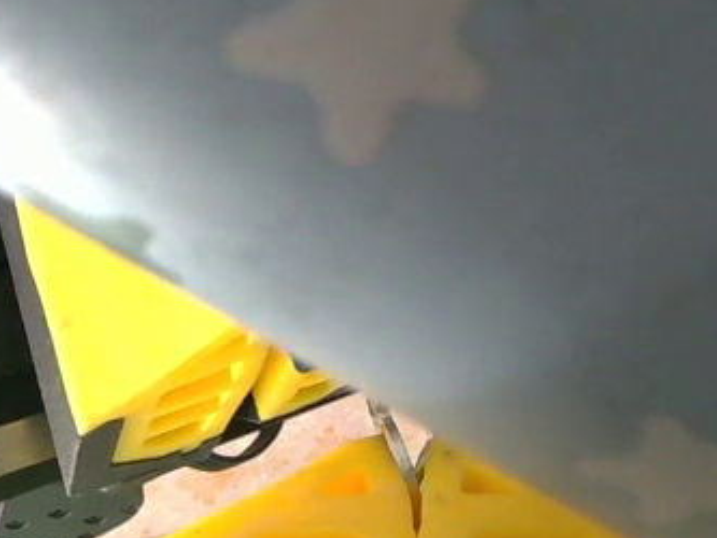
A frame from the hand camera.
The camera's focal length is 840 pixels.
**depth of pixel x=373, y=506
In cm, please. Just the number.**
7.8

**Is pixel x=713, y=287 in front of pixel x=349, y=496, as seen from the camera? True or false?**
true

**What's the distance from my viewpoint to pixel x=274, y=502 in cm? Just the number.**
8.0

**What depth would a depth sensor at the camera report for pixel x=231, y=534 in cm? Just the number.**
7.5

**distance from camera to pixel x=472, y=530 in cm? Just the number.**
7.4

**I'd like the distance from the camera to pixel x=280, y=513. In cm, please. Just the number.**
7.8

